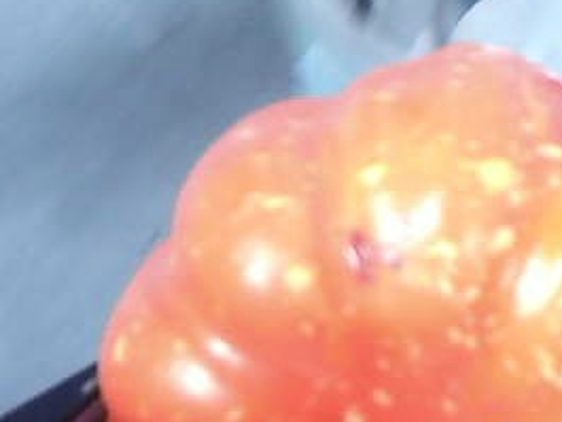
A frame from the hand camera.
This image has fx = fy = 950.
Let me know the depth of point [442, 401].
Roughly 85 mm.
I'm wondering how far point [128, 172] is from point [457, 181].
Roughly 426 mm in a straight line.
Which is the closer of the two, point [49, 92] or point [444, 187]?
Point [444, 187] is in front.
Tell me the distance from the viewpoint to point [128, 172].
499 mm, roughly.
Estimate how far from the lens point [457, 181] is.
Around 84 mm.
